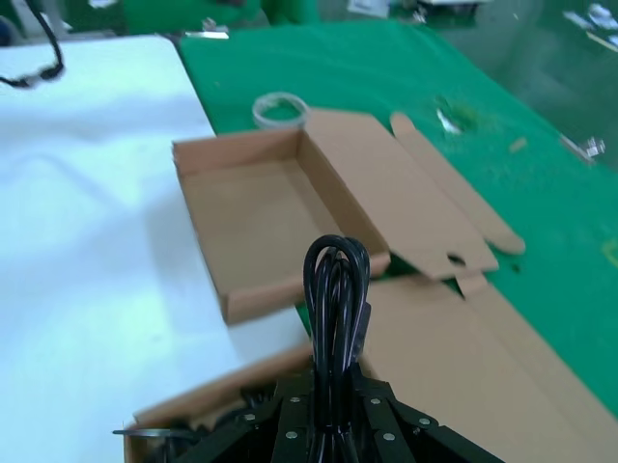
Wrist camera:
| sensor-to-point at (432, 105) distance | 71.1 cm |
| the point at (96, 58) distance from lens | 69.7 cm |
| more remote of the point at (525, 151) and the point at (261, 201) | the point at (525, 151) |
